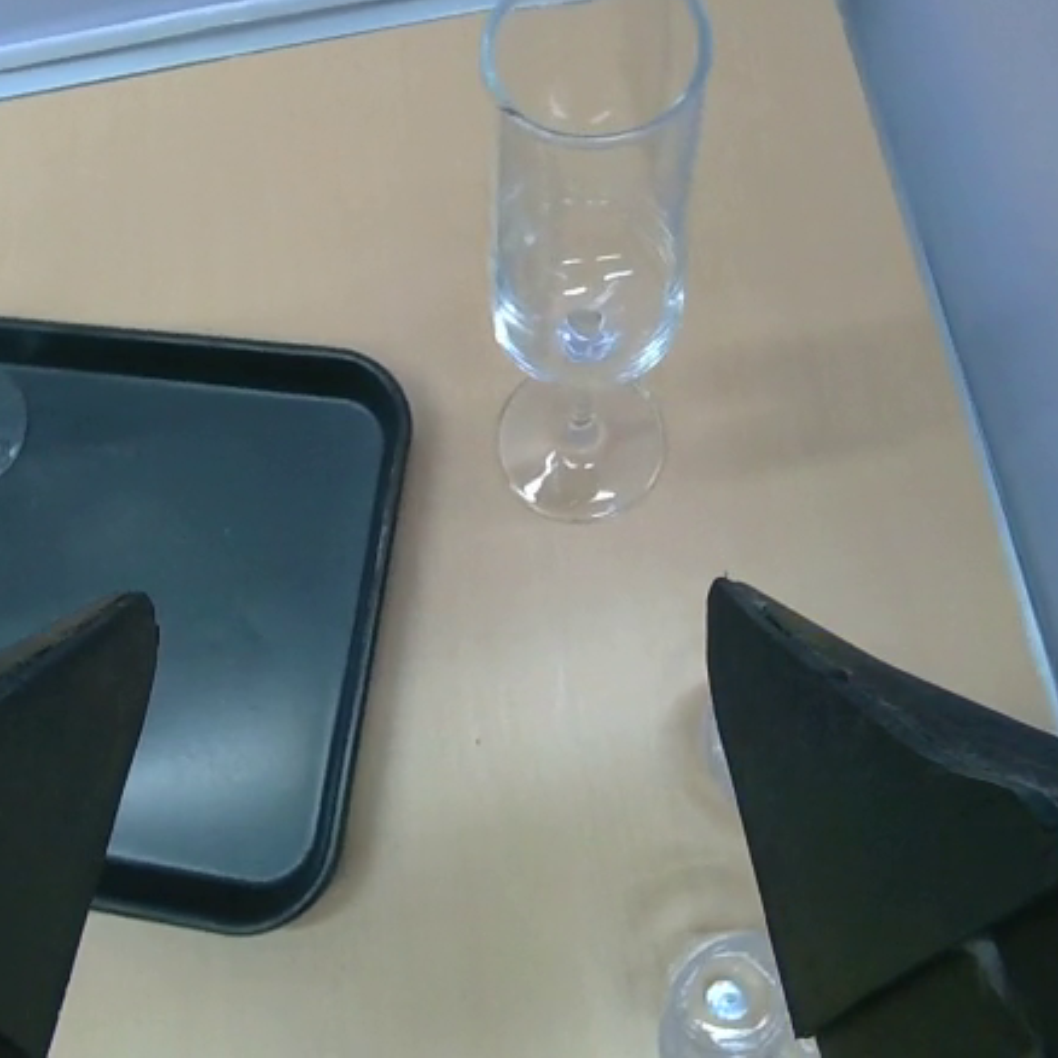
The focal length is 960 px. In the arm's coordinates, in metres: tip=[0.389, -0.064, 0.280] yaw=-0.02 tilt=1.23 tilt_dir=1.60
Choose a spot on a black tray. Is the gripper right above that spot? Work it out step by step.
Black tray: at (218, 477)
Going straight down, the gripper lands at: (525, 747)
Gap right in the image ≈ -0.134 m
Gap up in the image ≈ 0.119 m
Image right, in the arm's axes = (cos(yaw), sin(yaw)) = (cos(-0.02), sin(-0.02)) = (1.000, -0.020)
Image up, in the arm's axes = (-sin(yaw), cos(yaw)) = (0.020, 1.000)
Move = gap right · image right + gap up · image up = -0.134 · (1.000, -0.020) + 0.119 · (0.020, 1.000) = (-0.132, 0.122) m
Target = tip + move = (0.389, -0.064) + (-0.132, 0.122) = (0.257, 0.058) m
Distance to move = √((-0.132)² + 0.122²) = 0.180 m
Lined up (within 0.02 m)? 0.180 ≥ 0.02, so no
